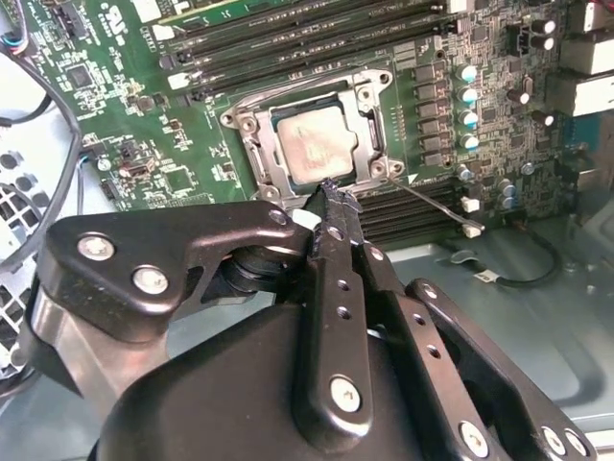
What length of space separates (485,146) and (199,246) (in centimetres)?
21.0

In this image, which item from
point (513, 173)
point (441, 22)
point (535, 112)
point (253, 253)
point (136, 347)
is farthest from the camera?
point (513, 173)

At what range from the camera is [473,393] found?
97mm

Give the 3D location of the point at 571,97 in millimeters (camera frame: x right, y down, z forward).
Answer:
(139, -69, 196)

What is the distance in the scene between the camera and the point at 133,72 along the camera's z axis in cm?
21.4

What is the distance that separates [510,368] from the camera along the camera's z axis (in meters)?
0.095

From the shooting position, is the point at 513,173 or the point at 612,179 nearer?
the point at 612,179

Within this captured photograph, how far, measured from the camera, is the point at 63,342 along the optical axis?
6.8 centimetres

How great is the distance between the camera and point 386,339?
0.300 ft

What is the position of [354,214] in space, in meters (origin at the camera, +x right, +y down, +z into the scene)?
(0.019, -0.005, 0.148)

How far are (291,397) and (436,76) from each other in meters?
0.202

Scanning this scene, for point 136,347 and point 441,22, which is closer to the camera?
point 136,347

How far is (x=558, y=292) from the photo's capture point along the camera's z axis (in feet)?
0.689

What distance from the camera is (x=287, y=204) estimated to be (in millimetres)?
255

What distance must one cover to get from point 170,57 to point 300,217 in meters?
0.128

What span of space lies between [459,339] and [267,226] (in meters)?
0.060

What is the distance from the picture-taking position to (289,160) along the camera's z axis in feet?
0.763

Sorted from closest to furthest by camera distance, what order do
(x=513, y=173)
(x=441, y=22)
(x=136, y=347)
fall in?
1. (x=136, y=347)
2. (x=441, y=22)
3. (x=513, y=173)

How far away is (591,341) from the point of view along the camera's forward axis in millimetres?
181

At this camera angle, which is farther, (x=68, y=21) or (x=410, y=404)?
(x=68, y=21)

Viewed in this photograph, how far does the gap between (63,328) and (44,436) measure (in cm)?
20.8

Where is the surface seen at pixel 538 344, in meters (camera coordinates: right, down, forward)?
(0.118, 0.058, 0.190)

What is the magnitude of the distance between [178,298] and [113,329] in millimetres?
12
